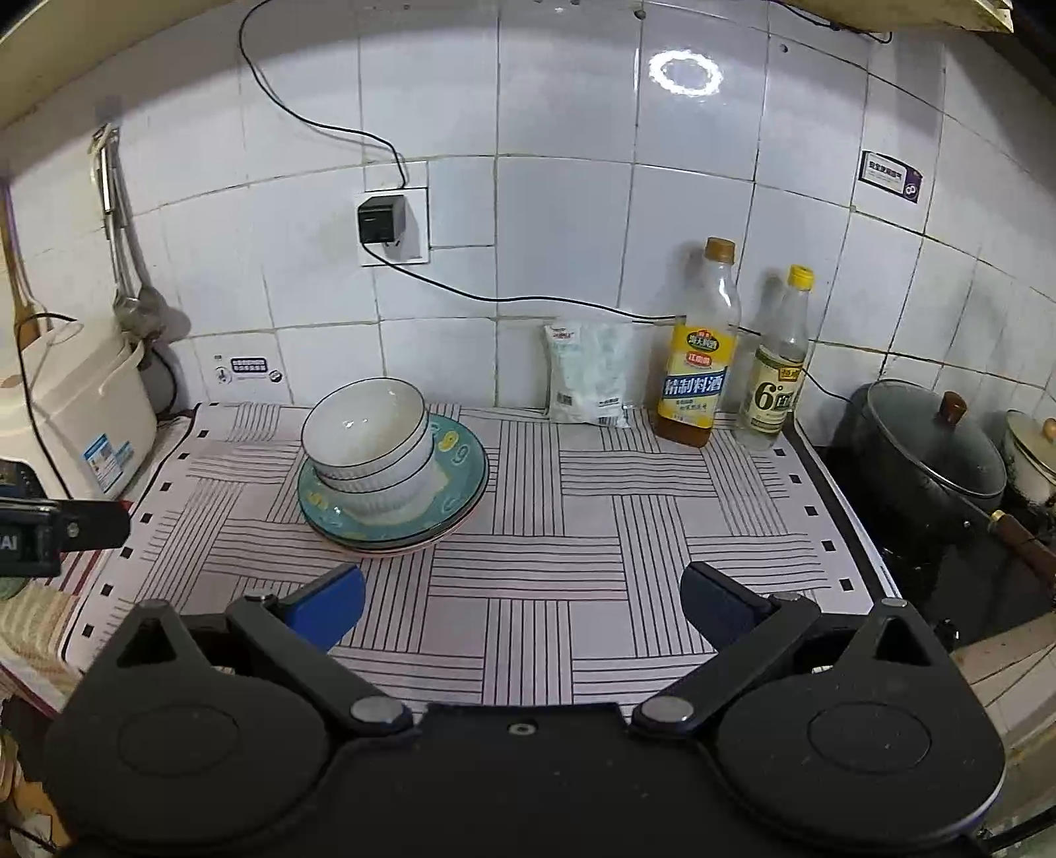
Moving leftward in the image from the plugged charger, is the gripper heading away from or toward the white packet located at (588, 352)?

away from

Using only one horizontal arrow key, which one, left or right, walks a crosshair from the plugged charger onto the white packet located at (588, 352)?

right

